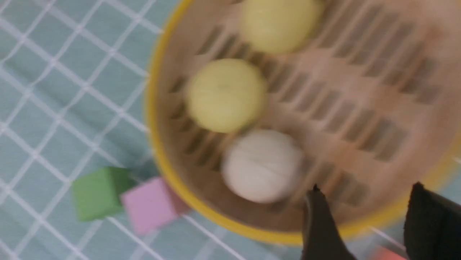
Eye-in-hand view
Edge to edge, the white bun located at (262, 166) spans 6 cm.
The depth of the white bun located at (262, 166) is 21 cm.
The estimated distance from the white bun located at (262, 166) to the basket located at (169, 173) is 7 cm.
